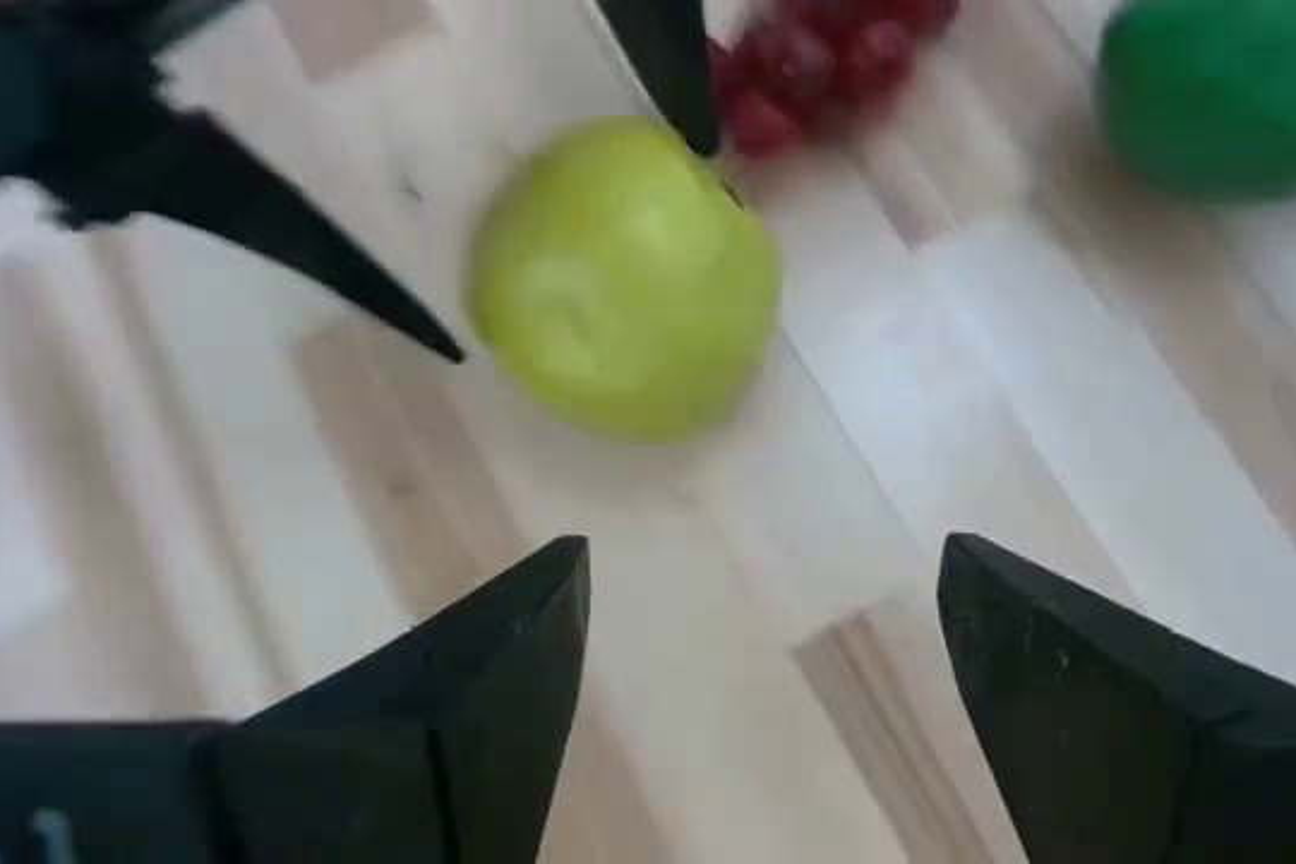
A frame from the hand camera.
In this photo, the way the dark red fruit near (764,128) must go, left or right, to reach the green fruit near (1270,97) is right.
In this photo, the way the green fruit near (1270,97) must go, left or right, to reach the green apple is left.
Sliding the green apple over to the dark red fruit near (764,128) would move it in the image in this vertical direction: up.
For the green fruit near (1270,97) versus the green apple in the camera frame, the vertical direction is up.
